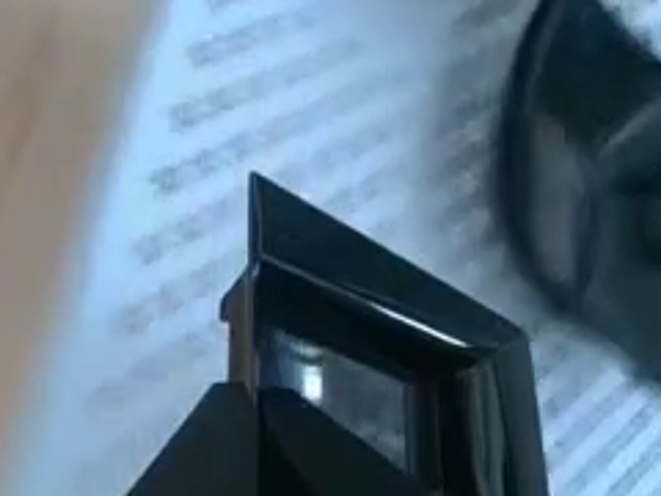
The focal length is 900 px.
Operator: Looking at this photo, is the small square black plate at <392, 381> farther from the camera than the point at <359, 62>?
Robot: No
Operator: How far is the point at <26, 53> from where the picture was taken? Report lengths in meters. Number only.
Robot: 0.312
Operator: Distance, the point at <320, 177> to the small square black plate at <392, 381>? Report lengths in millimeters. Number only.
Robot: 84
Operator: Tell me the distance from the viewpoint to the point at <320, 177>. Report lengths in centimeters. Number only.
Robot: 21.2
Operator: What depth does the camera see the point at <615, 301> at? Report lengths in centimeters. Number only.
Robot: 25.4
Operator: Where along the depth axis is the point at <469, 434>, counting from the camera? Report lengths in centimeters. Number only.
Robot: 14.0
